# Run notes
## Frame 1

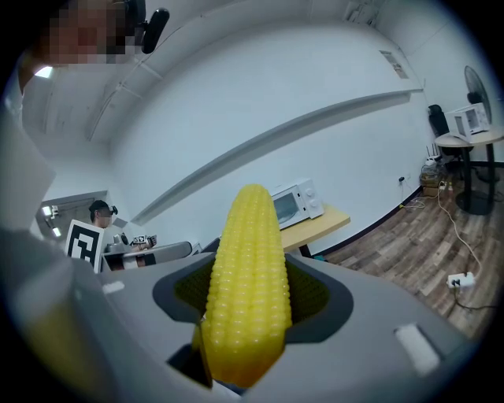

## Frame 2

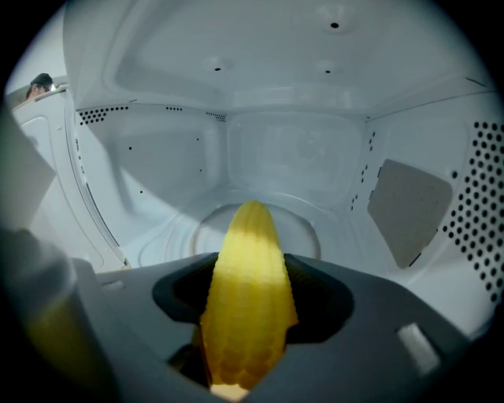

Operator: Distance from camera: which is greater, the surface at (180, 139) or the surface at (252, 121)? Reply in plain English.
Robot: The surface at (252, 121) is farther.
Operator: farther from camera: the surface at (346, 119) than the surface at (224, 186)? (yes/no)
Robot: No.
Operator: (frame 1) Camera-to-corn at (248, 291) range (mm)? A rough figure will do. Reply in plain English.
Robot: 69 millimeters from the camera.
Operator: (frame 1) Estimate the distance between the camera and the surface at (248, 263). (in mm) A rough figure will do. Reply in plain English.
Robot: It's about 85 millimeters away.
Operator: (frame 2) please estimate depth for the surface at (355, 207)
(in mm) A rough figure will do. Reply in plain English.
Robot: Around 156 millimeters.
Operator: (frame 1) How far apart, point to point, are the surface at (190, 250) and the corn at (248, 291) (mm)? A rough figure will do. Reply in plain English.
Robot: It's about 141 millimeters.
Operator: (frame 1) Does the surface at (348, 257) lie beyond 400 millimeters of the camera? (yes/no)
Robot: Yes.
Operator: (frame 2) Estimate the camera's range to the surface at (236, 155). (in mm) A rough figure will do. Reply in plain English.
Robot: Close to 270 millimeters.
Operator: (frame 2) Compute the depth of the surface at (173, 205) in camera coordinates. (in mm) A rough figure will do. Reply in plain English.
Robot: Roughly 190 millimeters.
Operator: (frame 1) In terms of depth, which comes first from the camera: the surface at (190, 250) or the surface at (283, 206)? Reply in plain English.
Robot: Going with the surface at (190, 250).
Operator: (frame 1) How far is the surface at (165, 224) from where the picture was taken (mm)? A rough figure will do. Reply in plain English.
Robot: The surface at (165, 224) sits about 1517 millimeters away.
